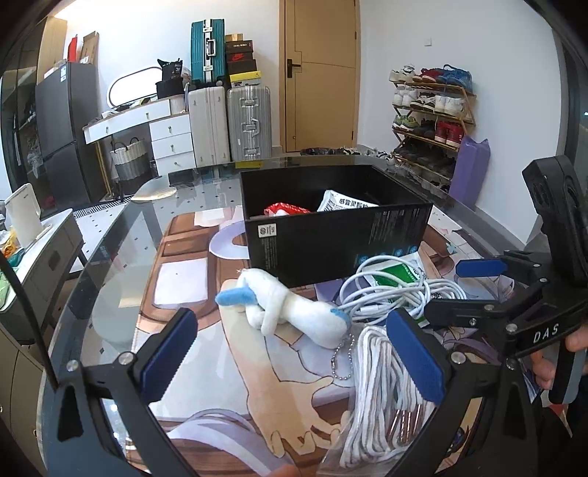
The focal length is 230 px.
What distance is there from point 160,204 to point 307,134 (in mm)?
2285

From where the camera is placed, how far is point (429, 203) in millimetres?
188

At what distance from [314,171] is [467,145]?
1344 mm

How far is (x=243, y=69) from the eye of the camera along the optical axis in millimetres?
1419

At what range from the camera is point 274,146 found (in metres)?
2.280

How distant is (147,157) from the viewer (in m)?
1.592

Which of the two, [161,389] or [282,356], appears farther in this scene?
[282,356]

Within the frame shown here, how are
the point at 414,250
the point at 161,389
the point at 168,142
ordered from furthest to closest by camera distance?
the point at 168,142, the point at 414,250, the point at 161,389

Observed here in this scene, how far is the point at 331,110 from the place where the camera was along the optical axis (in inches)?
86.51

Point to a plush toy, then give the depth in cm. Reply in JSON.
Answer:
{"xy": [294, 308], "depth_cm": 14.8}

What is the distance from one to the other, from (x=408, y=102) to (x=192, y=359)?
1857mm

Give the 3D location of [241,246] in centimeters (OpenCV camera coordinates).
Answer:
(-5.8, 0.3, 25.3)

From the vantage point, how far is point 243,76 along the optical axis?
1440mm

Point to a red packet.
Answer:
(285, 210)

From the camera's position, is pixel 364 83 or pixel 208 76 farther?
pixel 364 83

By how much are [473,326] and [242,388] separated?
155 mm

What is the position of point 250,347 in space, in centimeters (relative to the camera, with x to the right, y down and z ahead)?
(-3.2, 7.6, 15.2)

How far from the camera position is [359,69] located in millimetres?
1947

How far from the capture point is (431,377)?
0.189 ft
